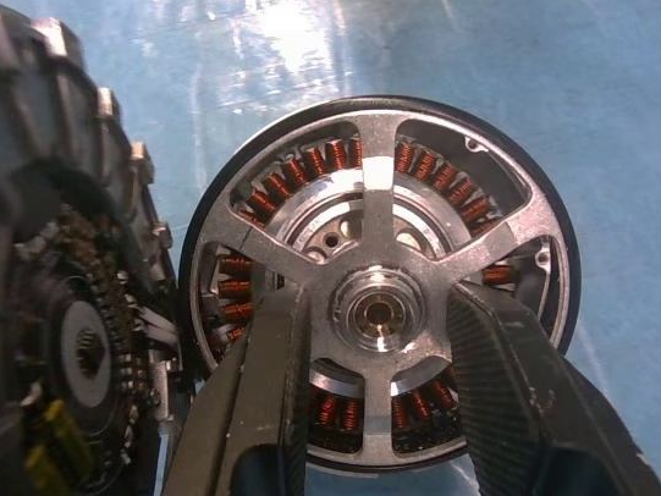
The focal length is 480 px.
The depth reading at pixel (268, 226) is 11.3 centimeters.
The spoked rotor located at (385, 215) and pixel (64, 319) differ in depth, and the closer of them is pixel (64, 319).
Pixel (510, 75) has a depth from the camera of 18.7 centimeters.
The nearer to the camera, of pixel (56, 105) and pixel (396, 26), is pixel (56, 105).
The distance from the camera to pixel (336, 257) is 10.0 centimeters.
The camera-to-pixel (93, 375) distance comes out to 8.2 centimeters.
